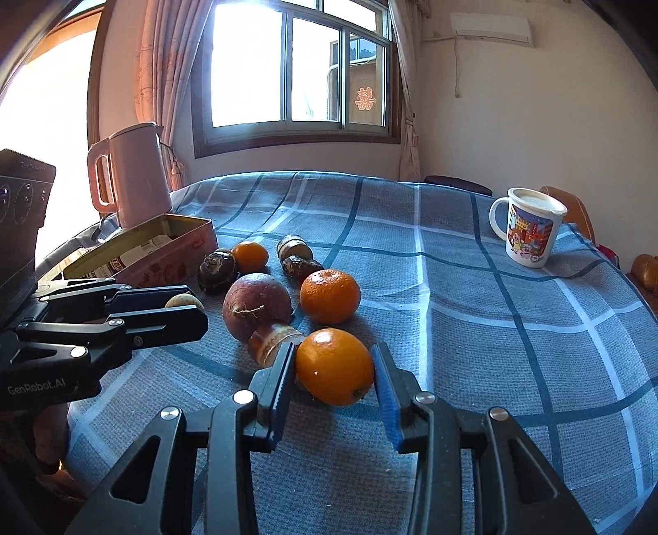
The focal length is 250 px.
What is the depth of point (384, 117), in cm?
191.7
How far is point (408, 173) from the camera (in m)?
2.206
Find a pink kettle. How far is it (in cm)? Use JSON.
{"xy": [138, 188], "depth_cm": 38.4}
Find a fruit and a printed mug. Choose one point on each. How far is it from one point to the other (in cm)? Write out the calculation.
Fruit: pixel (334, 368), depth ≈ 10.2 cm
Printed mug: pixel (535, 214), depth ≈ 24.3 cm
Offset in the image plane ≈ 29.6 cm
Depth offset = 24.3 − 10.2 = 14.1 cm
Total distance = √(offset in the image plane² + depth offset²) = √(29.6² + 14.1²) = 32.8 cm
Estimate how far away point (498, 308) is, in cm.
21.4
